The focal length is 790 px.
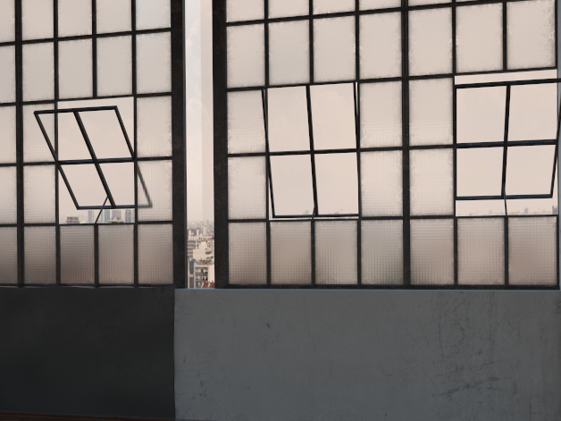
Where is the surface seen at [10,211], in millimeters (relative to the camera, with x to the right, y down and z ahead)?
(-2013, 5, 5802)

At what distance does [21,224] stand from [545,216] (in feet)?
11.9

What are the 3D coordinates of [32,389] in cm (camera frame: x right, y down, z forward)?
(-178, 128, 553)

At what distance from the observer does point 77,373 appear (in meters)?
5.47

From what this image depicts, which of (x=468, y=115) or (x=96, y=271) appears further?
(x=96, y=271)

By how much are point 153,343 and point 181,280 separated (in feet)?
1.57

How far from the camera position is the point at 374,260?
206 inches

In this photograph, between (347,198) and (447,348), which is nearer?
(447,348)

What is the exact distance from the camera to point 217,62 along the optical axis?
5484 millimetres

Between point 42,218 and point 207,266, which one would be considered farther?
point 207,266

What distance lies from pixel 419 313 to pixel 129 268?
2.04 meters

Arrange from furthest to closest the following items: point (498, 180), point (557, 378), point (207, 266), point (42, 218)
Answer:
point (207, 266) > point (42, 218) > point (498, 180) > point (557, 378)

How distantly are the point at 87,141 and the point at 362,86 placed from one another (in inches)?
76.3

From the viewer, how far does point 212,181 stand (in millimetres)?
33727

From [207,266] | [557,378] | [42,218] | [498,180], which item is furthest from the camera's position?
[207,266]

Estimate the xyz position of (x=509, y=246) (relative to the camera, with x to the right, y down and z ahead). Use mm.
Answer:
(1434, 227, 5058)

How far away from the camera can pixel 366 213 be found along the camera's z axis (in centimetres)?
525

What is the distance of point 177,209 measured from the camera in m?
5.50

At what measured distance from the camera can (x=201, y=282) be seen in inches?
1324

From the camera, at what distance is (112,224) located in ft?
18.4

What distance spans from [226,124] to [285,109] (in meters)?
0.45

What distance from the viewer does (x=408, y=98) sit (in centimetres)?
522

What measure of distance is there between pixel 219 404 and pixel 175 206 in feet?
4.56
